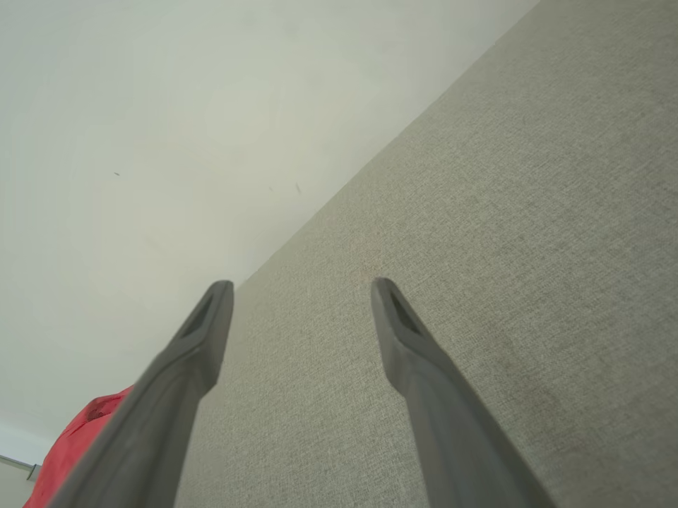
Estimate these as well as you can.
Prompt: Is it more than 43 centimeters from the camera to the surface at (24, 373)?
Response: Yep

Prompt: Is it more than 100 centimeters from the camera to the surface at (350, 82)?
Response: Nope

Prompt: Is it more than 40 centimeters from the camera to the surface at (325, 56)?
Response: Yep

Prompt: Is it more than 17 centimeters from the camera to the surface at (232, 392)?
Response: Yep

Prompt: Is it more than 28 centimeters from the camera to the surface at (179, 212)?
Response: Yep

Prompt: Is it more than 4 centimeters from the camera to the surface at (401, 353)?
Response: Yep

